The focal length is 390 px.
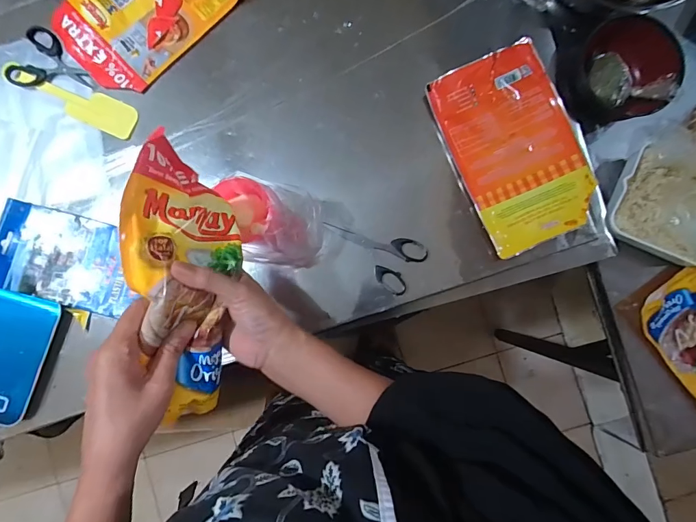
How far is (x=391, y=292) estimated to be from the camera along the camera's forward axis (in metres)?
0.523

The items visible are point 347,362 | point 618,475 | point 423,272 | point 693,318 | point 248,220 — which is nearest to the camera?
point 347,362

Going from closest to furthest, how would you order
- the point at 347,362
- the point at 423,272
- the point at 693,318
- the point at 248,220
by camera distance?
the point at 347,362 → the point at 248,220 → the point at 423,272 → the point at 693,318

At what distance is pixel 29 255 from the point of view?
1.650ft

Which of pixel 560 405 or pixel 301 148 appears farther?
pixel 560 405

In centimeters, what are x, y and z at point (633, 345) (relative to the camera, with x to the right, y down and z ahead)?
(42.6, 12.6, 58.5)

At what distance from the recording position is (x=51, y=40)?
55.1 cm

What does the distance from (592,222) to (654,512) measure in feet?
4.273

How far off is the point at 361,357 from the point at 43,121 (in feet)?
1.903

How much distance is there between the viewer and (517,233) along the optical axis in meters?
0.512

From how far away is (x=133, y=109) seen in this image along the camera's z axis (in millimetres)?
555

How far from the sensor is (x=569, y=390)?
1.273m

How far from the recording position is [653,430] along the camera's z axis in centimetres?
58.5

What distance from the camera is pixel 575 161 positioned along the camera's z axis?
0.511 metres

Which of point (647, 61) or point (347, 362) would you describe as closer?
point (347, 362)

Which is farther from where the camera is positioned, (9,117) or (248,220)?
(9,117)

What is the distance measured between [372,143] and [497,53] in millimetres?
192

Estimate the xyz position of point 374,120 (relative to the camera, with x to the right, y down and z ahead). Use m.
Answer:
(0.037, -0.195, 0.542)

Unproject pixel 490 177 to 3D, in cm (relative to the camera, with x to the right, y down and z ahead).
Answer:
(19.2, -11.3, 52.7)

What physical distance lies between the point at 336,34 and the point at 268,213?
0.299 metres

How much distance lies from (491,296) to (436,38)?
0.916 meters

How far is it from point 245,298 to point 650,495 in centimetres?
155.2

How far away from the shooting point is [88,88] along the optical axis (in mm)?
552
